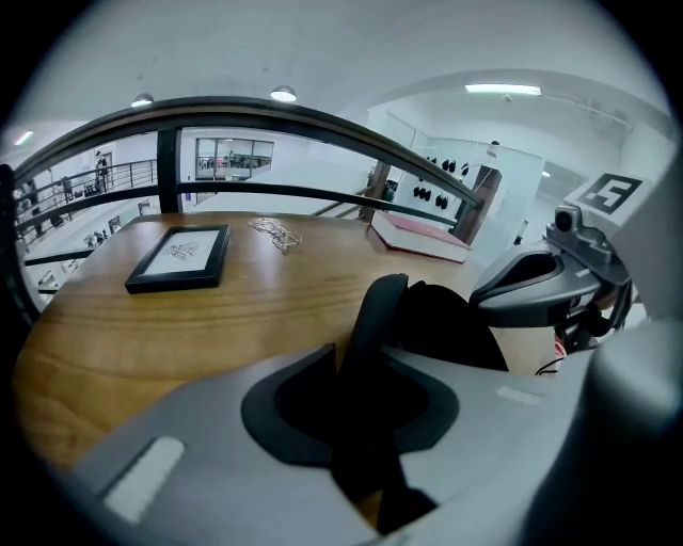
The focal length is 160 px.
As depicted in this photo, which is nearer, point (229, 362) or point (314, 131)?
point (229, 362)

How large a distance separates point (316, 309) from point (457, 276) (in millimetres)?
337

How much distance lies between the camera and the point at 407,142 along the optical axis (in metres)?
2.798

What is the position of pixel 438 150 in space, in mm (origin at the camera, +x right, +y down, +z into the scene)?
(2045, -2605, 2736)

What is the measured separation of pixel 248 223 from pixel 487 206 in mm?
1444

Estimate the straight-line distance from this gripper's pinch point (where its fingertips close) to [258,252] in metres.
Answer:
0.188

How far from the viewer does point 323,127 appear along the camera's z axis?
1.138 ft

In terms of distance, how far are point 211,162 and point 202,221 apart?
18.373 feet

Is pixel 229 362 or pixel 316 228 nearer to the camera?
pixel 229 362

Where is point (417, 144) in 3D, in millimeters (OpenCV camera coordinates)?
(1638, -2803, 2860)

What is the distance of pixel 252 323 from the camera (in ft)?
0.412

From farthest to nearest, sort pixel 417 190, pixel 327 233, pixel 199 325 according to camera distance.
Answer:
pixel 417 190 > pixel 327 233 > pixel 199 325

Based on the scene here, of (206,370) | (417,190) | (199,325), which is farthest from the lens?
(417,190)

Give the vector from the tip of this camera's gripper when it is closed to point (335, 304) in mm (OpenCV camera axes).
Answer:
(-17, -16, 63)

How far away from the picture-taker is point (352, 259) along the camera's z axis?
26.8 cm

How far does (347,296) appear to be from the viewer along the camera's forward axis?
0.188 metres

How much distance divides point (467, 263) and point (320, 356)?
547 mm

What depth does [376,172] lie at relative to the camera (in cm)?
194.1

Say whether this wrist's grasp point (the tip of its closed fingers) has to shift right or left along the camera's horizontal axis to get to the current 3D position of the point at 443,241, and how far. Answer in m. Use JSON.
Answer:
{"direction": "right", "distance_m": 0.246}

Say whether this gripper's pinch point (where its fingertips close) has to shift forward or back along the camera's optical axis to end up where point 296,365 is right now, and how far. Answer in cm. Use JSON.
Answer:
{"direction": "back", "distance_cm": 3.0}

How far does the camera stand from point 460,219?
0.880 m

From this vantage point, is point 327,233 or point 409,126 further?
point 409,126

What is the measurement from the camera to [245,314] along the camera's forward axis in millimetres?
132

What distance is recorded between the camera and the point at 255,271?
183 mm

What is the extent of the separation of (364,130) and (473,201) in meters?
0.905

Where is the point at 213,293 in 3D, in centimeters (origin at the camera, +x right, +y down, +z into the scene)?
(-13.2, 2.4, 13.7)

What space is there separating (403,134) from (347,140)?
11.730 feet
